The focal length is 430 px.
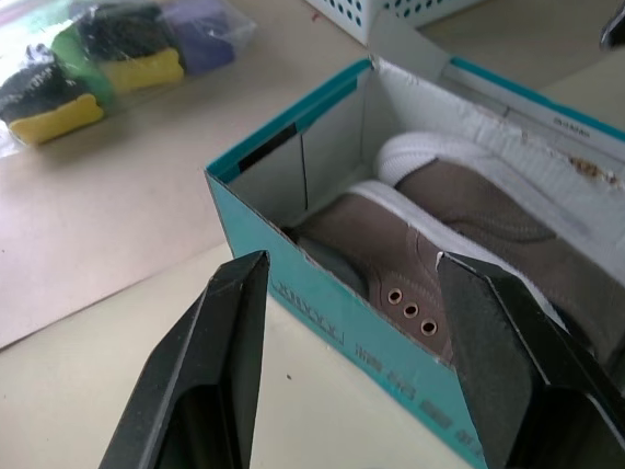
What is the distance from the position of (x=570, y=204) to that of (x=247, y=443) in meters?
0.210

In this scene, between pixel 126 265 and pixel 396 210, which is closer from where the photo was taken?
pixel 396 210

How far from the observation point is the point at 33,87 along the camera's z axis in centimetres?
36.3

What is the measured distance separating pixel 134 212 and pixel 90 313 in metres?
0.086

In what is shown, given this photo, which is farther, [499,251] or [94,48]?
[94,48]

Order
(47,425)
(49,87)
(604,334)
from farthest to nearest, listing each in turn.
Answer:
(49,87) > (47,425) > (604,334)

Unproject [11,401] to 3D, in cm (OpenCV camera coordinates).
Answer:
(-18.0, 10.0, 25.5)

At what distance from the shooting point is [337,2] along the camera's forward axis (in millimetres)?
426

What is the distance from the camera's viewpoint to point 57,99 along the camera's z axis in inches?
14.70

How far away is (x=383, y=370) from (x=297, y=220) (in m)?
0.127

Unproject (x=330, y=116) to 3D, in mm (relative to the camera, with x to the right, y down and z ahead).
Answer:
(11, -72, 264)

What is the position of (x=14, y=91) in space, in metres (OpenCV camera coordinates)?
(-0.247, -0.119, 0.360)

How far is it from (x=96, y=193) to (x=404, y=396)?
284mm

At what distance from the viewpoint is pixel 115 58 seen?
1.244ft

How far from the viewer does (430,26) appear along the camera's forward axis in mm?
450

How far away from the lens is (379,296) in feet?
0.718

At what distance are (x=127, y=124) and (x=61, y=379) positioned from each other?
236 mm

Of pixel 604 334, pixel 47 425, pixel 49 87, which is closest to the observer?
pixel 604 334

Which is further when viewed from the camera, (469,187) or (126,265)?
(126,265)

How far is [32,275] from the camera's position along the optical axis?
1.012ft

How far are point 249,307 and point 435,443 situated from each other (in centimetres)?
18.8

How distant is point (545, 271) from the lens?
8.17 inches

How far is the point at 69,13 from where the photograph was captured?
0.361 m
